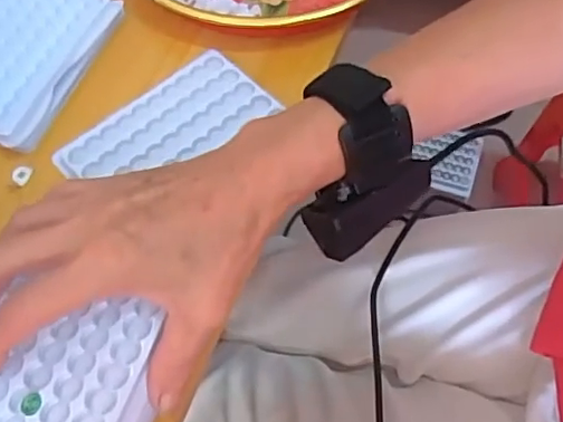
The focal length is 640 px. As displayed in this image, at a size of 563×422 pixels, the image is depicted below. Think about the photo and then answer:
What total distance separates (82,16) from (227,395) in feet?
1.092

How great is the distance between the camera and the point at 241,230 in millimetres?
285

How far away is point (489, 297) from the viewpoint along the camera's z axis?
1.498 ft

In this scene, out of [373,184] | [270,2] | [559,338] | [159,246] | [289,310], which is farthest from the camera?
[289,310]

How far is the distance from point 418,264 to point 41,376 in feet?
0.950

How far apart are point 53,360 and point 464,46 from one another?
0.241 metres

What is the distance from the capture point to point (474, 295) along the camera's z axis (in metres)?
0.463

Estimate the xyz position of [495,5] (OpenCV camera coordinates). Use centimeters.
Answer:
(10.3, -10.0, 30.0)

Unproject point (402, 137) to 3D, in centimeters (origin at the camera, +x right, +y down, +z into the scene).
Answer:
(5.7, -3.5, 29.9)

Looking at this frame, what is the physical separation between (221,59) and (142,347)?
0.202 m

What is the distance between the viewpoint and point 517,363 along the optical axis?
0.442 m

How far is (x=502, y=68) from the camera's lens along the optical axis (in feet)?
0.976

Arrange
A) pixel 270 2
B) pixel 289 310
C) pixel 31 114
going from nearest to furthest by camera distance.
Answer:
1. pixel 31 114
2. pixel 270 2
3. pixel 289 310

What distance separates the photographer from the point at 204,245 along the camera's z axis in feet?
0.923

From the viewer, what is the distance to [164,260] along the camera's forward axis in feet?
0.913

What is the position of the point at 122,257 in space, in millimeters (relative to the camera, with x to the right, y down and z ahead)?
(-67, 19, 275)

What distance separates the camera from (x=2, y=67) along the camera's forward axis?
404 mm

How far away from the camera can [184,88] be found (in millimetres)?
408

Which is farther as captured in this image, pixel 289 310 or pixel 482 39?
pixel 289 310

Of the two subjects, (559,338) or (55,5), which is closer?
(559,338)

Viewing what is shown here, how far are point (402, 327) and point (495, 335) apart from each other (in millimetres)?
70

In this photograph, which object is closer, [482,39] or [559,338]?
[482,39]

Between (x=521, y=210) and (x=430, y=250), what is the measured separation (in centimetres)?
8.1
